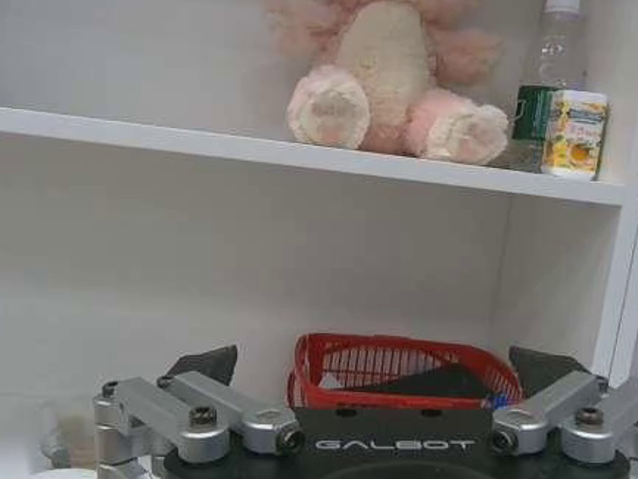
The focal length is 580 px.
the basket at x=398, y=366 camera range: 738 millimetres
the point at x=363, y=261 observed depth: 726 millimetres
distance between the point at x=69, y=211 and the basket at x=398, y=366: 444 millimetres
camera depth of the point at x=140, y=3: 657 millimetres
the point at x=472, y=345 distance from viewpoint: 754 millimetres
the point at x=109, y=305 observed depth: 715 millimetres
